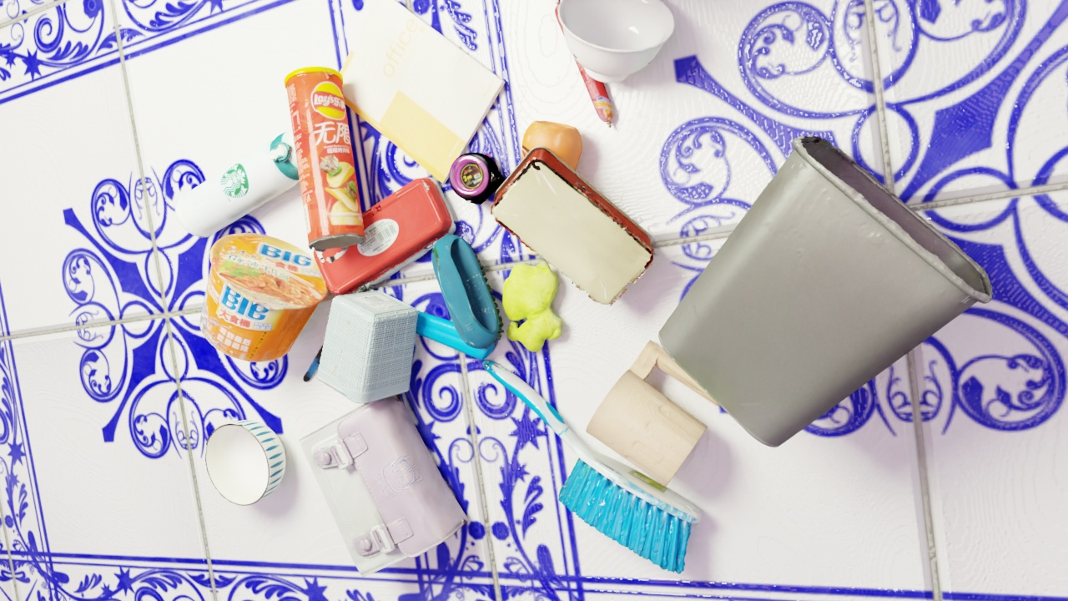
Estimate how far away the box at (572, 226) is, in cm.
80.4
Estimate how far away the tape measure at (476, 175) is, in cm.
90.0
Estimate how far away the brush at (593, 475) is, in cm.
88.3
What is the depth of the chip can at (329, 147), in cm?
93.1
